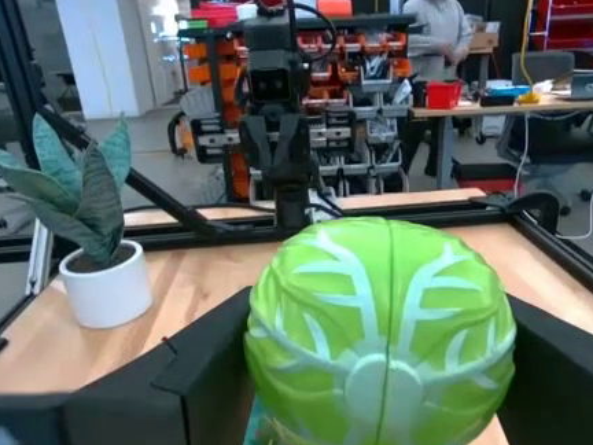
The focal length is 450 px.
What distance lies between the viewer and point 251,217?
0.813 m

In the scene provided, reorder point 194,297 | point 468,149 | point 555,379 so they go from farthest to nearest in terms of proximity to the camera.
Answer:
point 468,149 > point 194,297 > point 555,379

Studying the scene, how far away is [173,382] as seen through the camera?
0.204ft

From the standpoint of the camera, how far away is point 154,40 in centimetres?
544.1

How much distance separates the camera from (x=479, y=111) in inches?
94.04

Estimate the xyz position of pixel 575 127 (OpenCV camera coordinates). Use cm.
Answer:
(188.0, -64.2, 287.7)

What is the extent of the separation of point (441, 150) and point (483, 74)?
177.4 cm

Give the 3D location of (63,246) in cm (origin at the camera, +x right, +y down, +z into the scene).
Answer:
(-36.7, 3.8, 72.4)

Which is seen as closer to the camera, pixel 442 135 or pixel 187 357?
pixel 187 357

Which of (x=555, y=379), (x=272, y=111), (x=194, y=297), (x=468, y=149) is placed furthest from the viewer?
(x=468, y=149)

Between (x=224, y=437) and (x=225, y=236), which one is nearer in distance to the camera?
(x=224, y=437)

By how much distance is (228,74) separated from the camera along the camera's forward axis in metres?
2.689

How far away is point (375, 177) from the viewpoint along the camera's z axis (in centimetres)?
253.1

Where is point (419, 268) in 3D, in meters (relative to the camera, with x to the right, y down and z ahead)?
(0.022, 0.008, 0.079)

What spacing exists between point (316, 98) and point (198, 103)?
92.1 cm

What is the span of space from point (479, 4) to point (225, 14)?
9.514 feet

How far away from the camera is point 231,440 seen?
8.0cm

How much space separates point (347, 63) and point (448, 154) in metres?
1.027

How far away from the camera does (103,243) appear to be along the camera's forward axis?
0.547m

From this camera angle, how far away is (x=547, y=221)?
755 millimetres

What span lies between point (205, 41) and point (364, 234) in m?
2.854

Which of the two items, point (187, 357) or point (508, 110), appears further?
point (508, 110)
